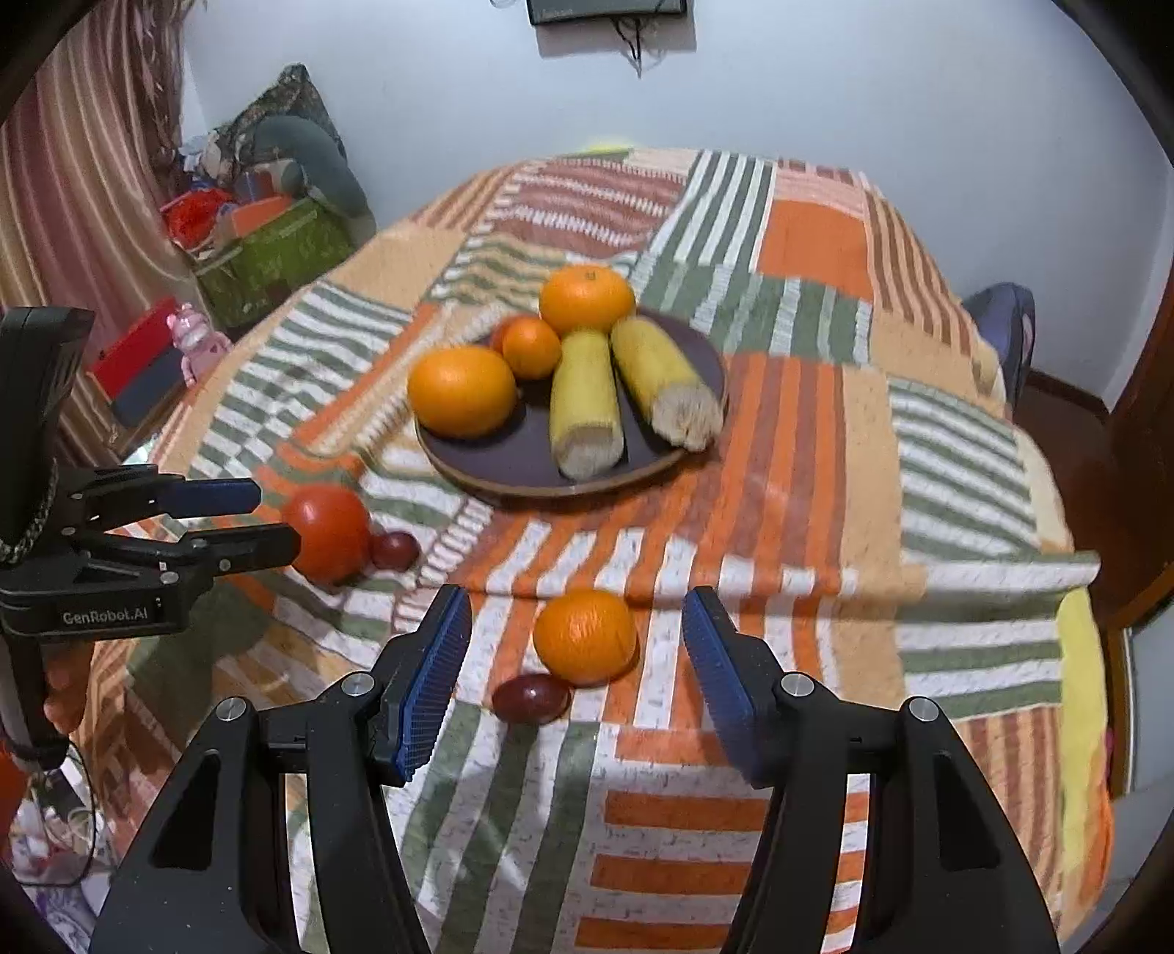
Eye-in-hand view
the small orange at <585, 634> span across	36 millimetres
closer to viewer the patchwork striped cloth at <870, 518> vs the small dark red fruit at <536, 697>	the small dark red fruit
farther one between the dark plate at <511, 461> and the small orange at <585, 634>	the dark plate
